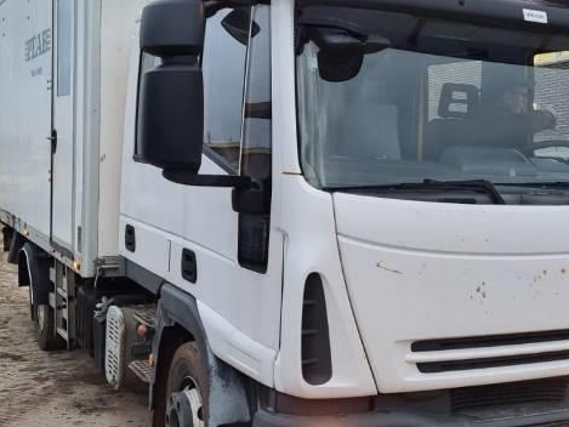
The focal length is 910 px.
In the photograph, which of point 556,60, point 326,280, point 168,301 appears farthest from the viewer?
point 168,301

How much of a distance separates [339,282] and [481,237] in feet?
1.95

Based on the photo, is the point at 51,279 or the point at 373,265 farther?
the point at 51,279

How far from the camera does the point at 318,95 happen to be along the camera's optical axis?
348cm

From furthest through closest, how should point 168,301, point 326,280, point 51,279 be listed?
point 51,279 > point 168,301 > point 326,280

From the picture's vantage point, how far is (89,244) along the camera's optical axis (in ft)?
19.4

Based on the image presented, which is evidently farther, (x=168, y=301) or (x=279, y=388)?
(x=168, y=301)

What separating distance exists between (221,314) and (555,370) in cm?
145

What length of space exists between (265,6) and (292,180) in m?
0.78

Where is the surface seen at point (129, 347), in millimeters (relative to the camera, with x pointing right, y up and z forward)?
(-946, -826, 5686)

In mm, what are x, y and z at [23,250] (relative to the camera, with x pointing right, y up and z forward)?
(-2509, -362, 9090)

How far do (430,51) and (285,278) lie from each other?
3.65ft

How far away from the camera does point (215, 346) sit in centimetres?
400

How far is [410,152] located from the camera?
140 inches

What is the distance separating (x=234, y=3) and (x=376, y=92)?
71 centimetres

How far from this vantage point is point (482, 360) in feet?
11.6

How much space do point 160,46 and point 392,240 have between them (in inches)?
44.4

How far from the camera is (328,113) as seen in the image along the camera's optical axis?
3.47 meters

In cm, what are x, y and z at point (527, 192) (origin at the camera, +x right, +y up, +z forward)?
(99, 9, 361)

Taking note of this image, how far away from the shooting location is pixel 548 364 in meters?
3.64

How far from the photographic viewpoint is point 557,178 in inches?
147

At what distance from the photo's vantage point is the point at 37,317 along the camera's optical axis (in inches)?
346
